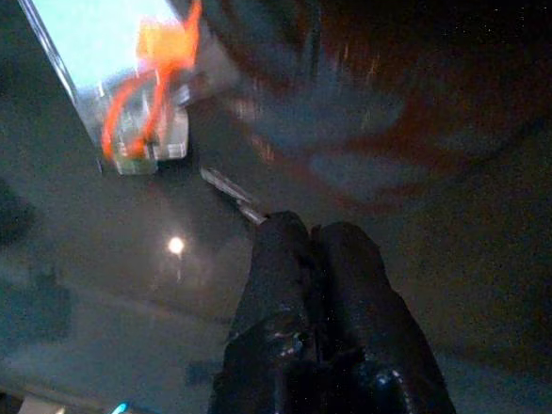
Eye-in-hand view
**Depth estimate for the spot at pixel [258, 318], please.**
6.2 cm

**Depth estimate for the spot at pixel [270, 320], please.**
6.0 cm

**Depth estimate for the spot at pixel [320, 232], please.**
9.6 cm

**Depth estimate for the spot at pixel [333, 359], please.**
5.9 cm

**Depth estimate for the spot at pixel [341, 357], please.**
5.9 cm

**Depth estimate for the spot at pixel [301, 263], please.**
7.3 cm

